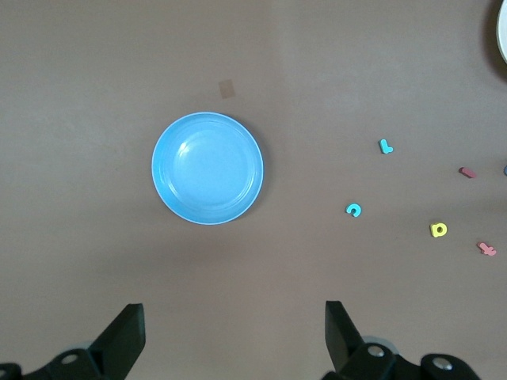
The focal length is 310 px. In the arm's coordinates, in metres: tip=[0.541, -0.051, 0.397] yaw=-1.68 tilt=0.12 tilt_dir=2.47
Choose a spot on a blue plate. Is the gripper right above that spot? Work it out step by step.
Blue plate: at (207, 168)
Spot straight below the gripper: (264, 185)
Offset right in the picture ≈ -0.103 m
Offset up in the picture ≈ 0.034 m
Picture right, in the arm's axes = (cos(yaw), sin(yaw)) = (cos(-1.68), sin(-1.68)) = (-0.109, -0.994)
Picture up, in the arm's axes = (-sin(yaw), cos(yaw)) = (0.994, -0.109)
Move = offset right * picture right + offset up * picture up = -0.103 * (-0.109, -0.994) + 0.034 * (0.994, -0.109) = (0.045, 0.099) m
New position = tip + move = (0.541, -0.051) + (0.045, 0.099) = (0.586, 0.048) m
Distance to move = sqrt(0.045^2 + 0.099^2) = 0.109 m
Lined up (within 0.02 m)? 0.109 >= 0.02, so no
